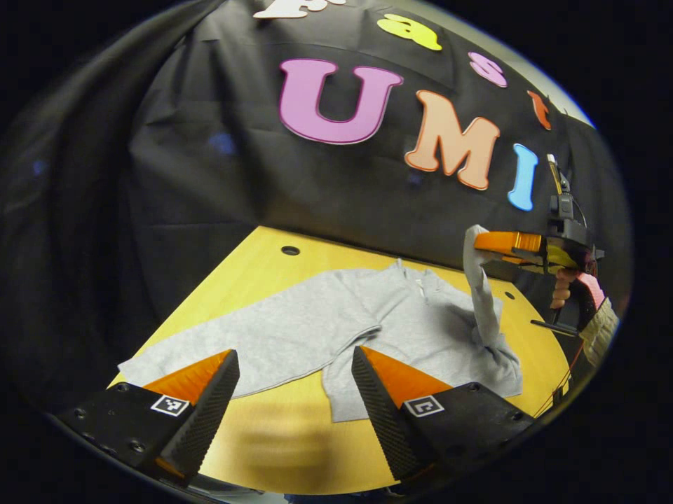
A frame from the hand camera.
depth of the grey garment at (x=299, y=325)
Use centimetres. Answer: 34.0 centimetres
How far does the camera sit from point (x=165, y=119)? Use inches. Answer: 13.9 inches
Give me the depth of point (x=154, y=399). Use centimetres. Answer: 4.8 centimetres
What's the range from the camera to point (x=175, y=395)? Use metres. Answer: 0.061 metres
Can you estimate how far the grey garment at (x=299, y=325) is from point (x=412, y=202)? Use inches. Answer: 19.1 inches
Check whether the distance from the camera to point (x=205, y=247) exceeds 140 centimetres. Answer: nope
